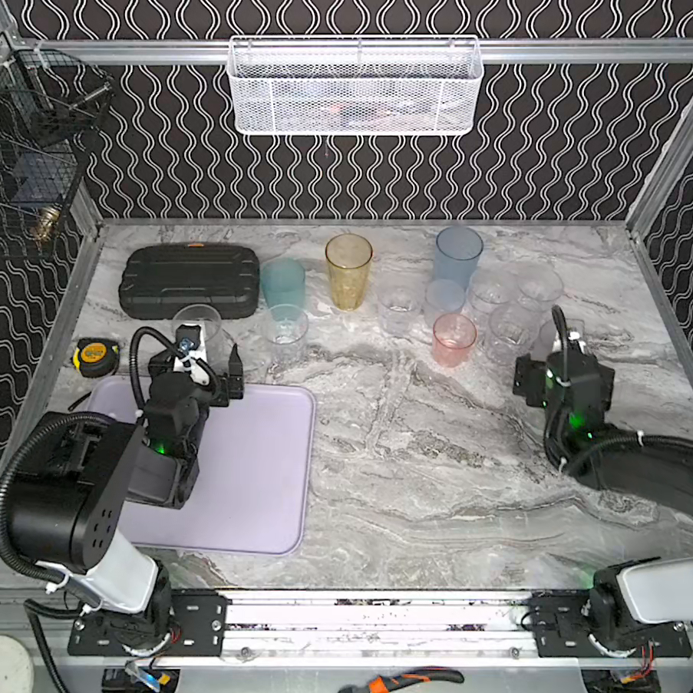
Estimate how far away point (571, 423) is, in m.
0.717
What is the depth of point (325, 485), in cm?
88.0
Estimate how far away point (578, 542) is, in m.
0.830
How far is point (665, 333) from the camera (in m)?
1.059
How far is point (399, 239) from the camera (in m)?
1.201
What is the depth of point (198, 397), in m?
0.733
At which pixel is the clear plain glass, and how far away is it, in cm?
(400, 299), 107.5 cm
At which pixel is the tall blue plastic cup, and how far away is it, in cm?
(458, 249), 98.3 cm
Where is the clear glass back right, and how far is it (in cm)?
(539, 285), 107.0 cm
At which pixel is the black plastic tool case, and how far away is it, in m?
(222, 282), 1.025 m
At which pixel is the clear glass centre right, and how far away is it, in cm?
(494, 298), 108.5 cm
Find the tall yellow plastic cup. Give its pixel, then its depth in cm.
(349, 265), 97.5 cm
